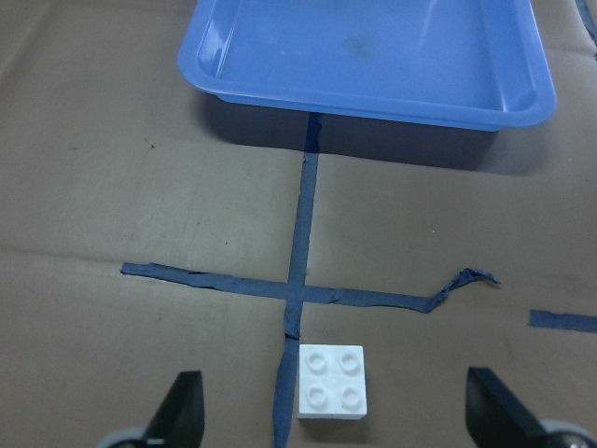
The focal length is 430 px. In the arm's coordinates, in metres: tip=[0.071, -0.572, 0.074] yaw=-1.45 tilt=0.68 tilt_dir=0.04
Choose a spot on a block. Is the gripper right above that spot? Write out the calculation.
Block: at (333, 383)
Going straight down, the gripper lands at: (320, 405)
Offset right in the image ≈ 0.006 m
Offset up in the image ≈ 0.010 m
Image right, in the arm's axes = (cos(yaw), sin(yaw)) = (cos(-1.45), sin(-1.45)) = (0.121, -0.993)
Image up, in the arm's axes = (-sin(yaw), cos(yaw)) = (0.993, 0.121)
Move = offset right × image right + offset up × image up = 0.006 × (0.121, -0.993) + 0.010 × (0.993, 0.121) = (0.011, -0.005) m
New position = tip + move = (0.071, -0.572) + (0.011, -0.005) = (0.082, -0.577) m
Distance to move = √(0.011² + (-0.005)²) = 0.012 m
Lined up (within 0.02 m)? 0.012 < 0.02, so yes
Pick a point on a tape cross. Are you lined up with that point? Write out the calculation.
Tape cross: at (297, 294)
Going straight down, the gripper lands at: (320, 405)
Offset right in the image ≈ -0.009 m
Offset up in the image ≈ 0.064 m
Image right, in the arm's axes = (cos(yaw), sin(yaw)) = (cos(-1.45), sin(-1.45)) = (0.121, -0.993)
Image up, in the arm's axes = (-sin(yaw), cos(yaw)) = (0.993, 0.121)
Move = offset right × image right + offset up × image up = -0.009 × (0.121, -0.993) + 0.064 × (0.993, 0.121) = (0.062, 0.017) m
New position = tip + move = (0.071, -0.572) + (0.062, 0.017) = (0.133, -0.555) m
Distance to move = √(0.062² + 0.017²) = 0.064 m
Lined up (within 0.02 m)? 0.064 ≥ 0.02, so no
